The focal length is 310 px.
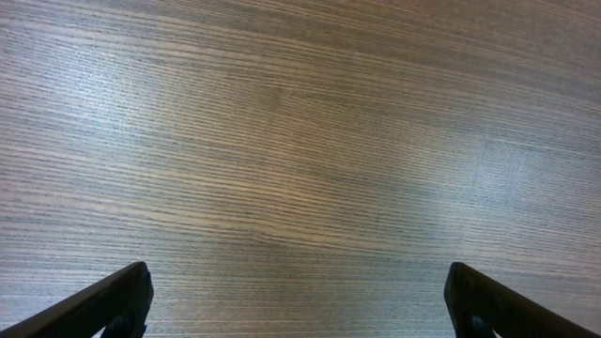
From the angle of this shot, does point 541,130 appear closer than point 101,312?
No

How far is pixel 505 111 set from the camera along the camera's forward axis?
234 mm

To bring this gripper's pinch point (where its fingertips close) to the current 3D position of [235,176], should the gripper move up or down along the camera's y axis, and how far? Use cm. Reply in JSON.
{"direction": "up", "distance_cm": 3.0}

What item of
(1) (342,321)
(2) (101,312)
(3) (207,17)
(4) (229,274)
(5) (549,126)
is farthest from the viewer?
(5) (549,126)

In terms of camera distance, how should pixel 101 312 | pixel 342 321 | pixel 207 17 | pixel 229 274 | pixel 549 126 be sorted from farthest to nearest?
pixel 549 126
pixel 342 321
pixel 229 274
pixel 207 17
pixel 101 312

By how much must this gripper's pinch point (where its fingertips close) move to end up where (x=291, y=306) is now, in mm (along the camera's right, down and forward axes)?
(-6, 62, 119)

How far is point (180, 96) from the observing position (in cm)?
18.3

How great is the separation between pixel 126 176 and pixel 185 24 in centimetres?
9.7

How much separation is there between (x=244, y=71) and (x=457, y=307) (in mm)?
165

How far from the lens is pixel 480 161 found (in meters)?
0.234

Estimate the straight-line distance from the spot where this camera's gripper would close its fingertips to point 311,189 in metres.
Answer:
0.114

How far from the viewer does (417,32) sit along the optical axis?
21.1 centimetres

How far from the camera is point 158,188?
0.611 feet

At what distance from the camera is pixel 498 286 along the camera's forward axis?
7.5 cm

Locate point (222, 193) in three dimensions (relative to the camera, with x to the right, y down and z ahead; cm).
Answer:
(-5.1, 1.5, 19.5)

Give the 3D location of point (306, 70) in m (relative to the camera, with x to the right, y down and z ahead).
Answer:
(0.003, -0.064, 0.198)

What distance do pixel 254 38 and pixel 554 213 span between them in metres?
0.281

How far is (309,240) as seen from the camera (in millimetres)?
211

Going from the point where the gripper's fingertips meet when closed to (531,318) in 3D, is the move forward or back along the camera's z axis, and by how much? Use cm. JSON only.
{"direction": "back", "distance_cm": 3.3}

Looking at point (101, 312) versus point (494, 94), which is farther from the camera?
point (494, 94)

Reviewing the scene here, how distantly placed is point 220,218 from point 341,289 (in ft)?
0.333

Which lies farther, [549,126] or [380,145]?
[549,126]

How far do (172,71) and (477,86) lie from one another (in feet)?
0.701

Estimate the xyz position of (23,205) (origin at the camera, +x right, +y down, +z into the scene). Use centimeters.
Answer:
(-15.8, 2.0, 17.2)

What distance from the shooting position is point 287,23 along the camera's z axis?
192 mm

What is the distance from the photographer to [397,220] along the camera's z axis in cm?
22.4

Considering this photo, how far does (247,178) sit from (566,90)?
264 mm
